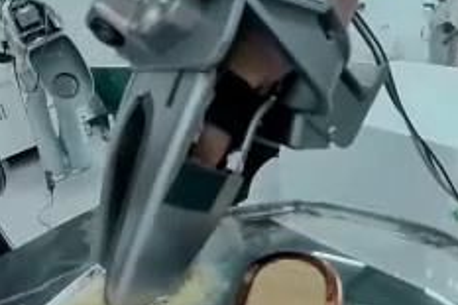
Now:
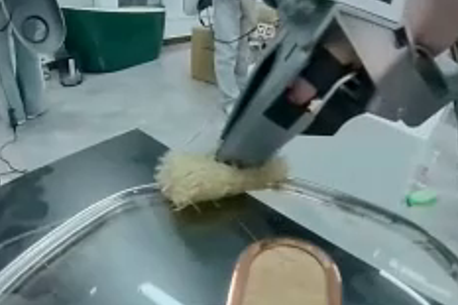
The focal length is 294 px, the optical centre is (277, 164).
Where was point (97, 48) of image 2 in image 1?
hidden
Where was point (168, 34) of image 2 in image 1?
hidden
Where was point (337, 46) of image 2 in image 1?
moved
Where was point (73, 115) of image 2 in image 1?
hidden
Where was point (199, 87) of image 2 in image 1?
hidden
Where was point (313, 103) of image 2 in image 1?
moved
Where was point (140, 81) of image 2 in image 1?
hidden
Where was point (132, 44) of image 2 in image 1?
hidden
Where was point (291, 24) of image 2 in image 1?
moved
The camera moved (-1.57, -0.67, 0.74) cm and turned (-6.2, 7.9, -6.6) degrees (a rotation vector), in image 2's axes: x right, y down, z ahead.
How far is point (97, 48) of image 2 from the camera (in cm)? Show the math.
Match in image 1: hidden, so can't triangulate
Depth by eye ~ 228.9 cm
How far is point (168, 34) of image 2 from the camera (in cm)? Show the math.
Match in image 1: hidden, so can't triangulate
Depth by eye ~ 345.2 cm
